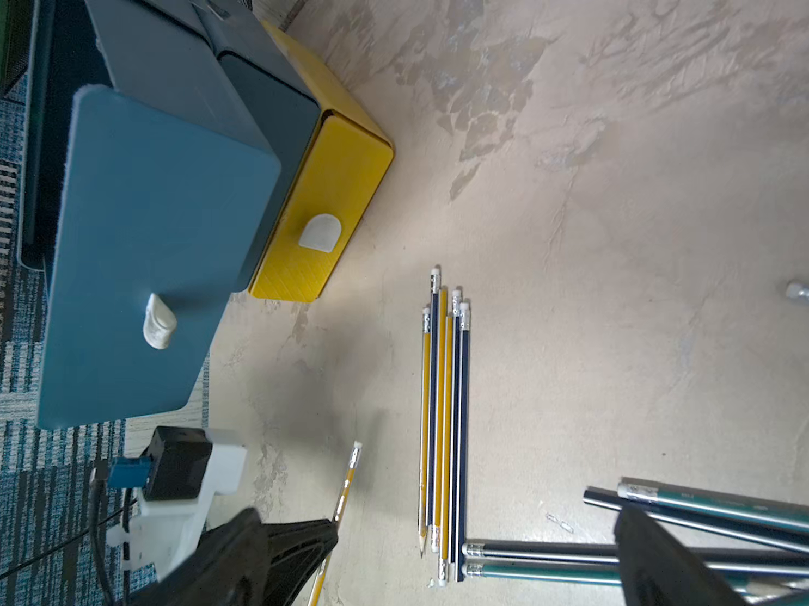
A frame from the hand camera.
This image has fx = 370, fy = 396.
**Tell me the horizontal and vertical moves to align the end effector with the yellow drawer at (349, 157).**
Left 80 millimetres, up 66 millimetres

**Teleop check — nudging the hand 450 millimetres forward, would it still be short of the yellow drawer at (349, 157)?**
No

